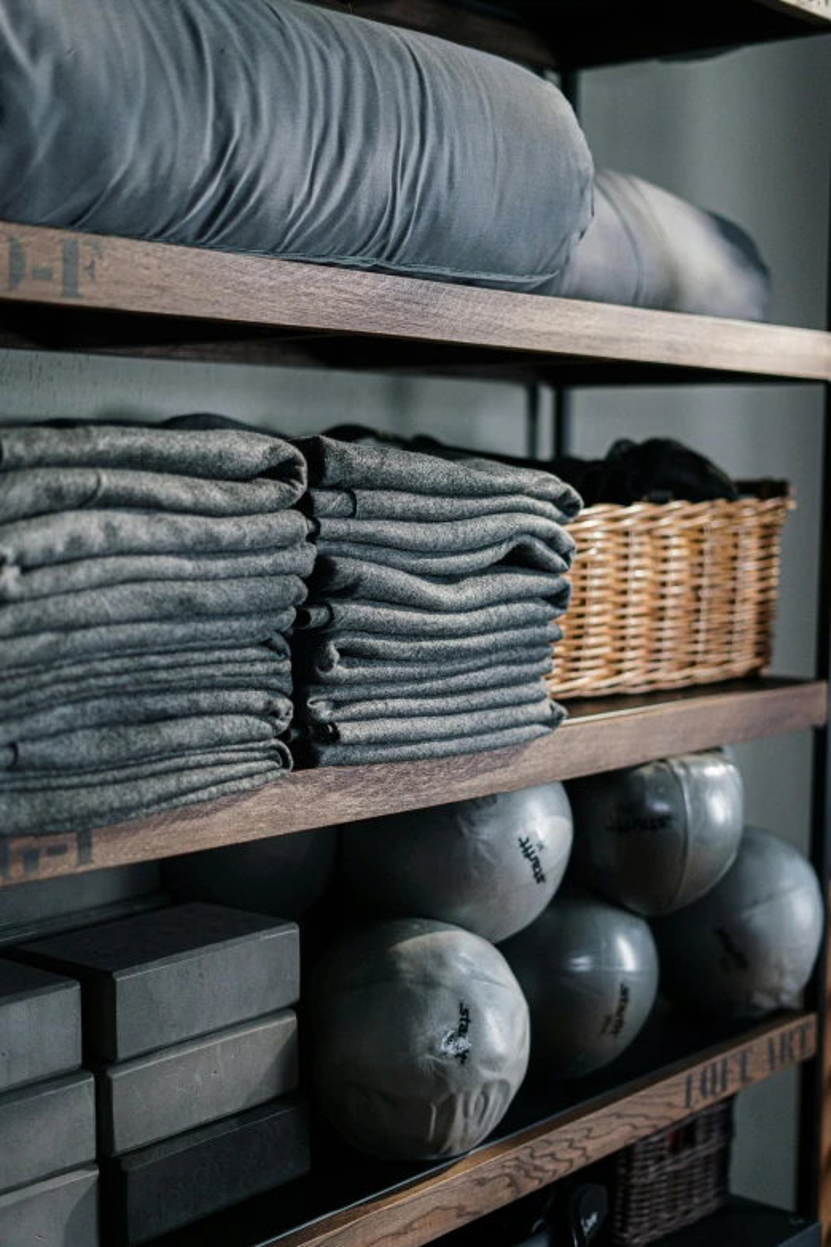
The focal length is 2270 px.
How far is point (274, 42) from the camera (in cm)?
178.2
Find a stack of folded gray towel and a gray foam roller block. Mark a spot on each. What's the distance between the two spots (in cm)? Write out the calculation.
Stack of folded gray towel: pixel (427, 602), depth ≈ 193.6 cm
Gray foam roller block: pixel (174, 975), depth ≈ 191.3 cm
Difference across the image ≈ 37.9 cm
Depth difference = 193.6 - 191.3 = 2.3 cm
Straight-line distance = sqrt(difference across the image^2 + depth difference^2) = sqrt(37.9^2 + 2.3^2) = 38.0 cm
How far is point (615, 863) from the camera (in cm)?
236.2
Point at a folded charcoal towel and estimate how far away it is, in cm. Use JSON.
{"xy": [429, 473], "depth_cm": 193.6}
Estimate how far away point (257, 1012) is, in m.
1.983
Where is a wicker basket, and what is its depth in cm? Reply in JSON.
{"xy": [672, 593], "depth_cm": 236.0}
